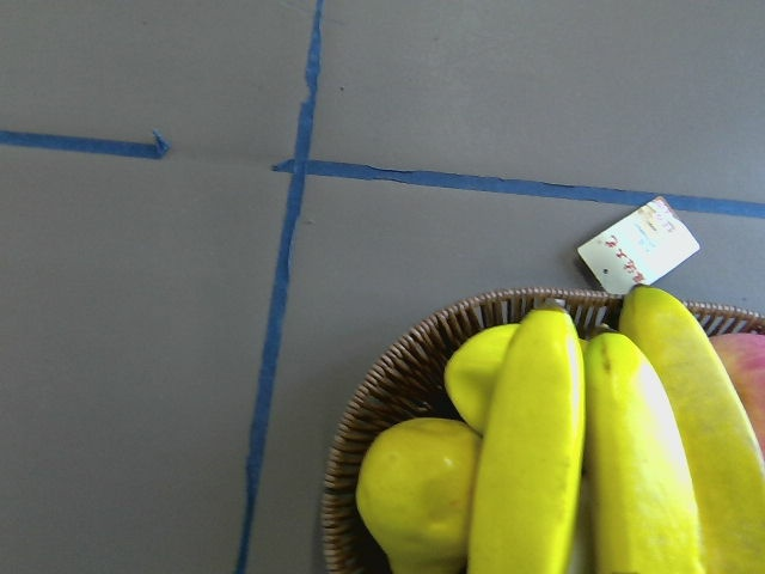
Question: If the photo is trimmed a little at a time from the top, which of the paper tag @ 641,248 or the banana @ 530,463 gets cut off first?
Answer: The paper tag

Question: For someone standing behind the camera and looking the same way, is the banana to their right or left?
Answer: Right

Question: Dragging both straight at the camera, does the paper tag @ 641,248 reach it after the banana?
Answer: Yes

Question: Measuring x from the photo's centre, increasing to the right, is the paper tag @ 641,248's horizontal error negative or positive?
Answer: Positive

